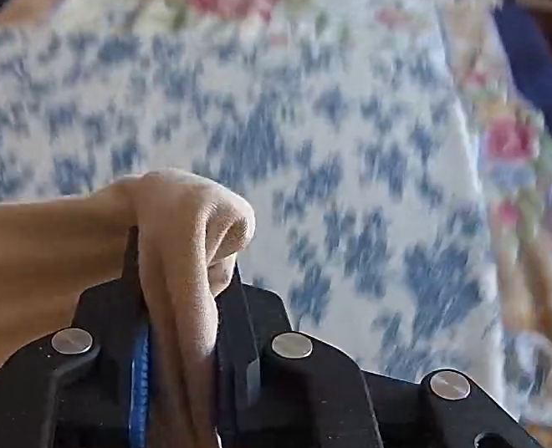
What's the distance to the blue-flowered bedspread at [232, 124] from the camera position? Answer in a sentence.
By my estimate, the blue-flowered bedspread at [232, 124] is 15.6 in from the camera.
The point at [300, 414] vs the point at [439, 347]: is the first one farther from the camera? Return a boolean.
false
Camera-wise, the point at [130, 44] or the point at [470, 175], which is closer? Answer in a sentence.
Depth-wise, of the point at [130, 44] and the point at [470, 175], the nearer is the point at [470, 175].
